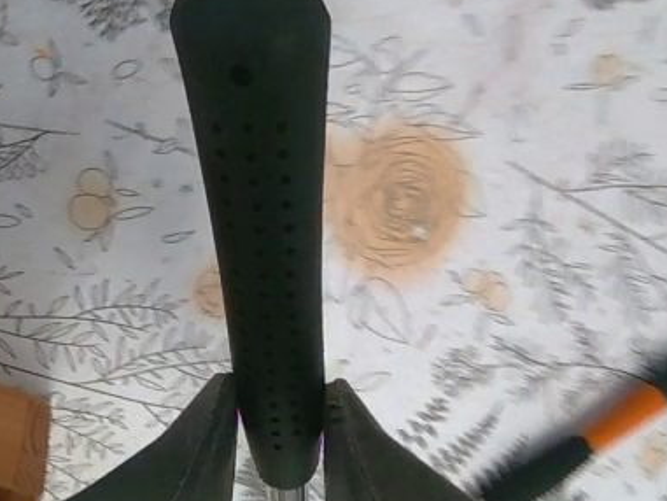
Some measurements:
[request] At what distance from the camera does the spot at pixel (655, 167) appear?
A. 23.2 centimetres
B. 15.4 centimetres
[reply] A. 23.2 centimetres
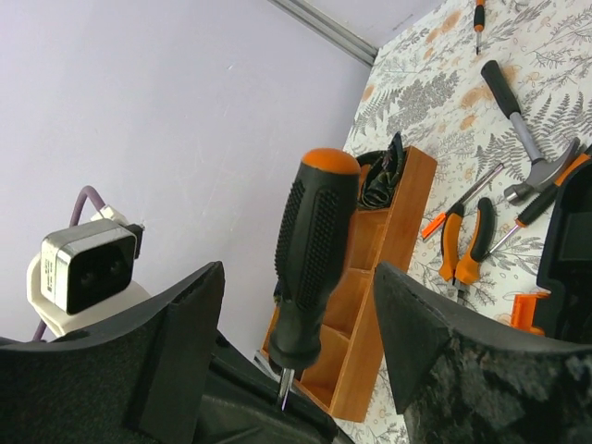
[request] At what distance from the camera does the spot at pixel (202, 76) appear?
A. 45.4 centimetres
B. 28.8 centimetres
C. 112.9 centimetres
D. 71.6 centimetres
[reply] D. 71.6 centimetres
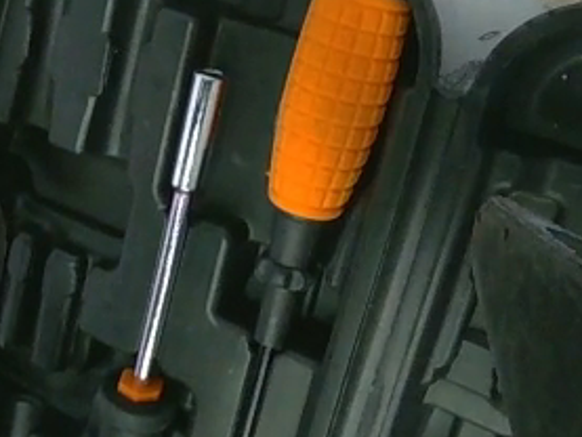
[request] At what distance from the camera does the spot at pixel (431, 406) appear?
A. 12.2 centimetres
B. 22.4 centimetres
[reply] B. 22.4 centimetres
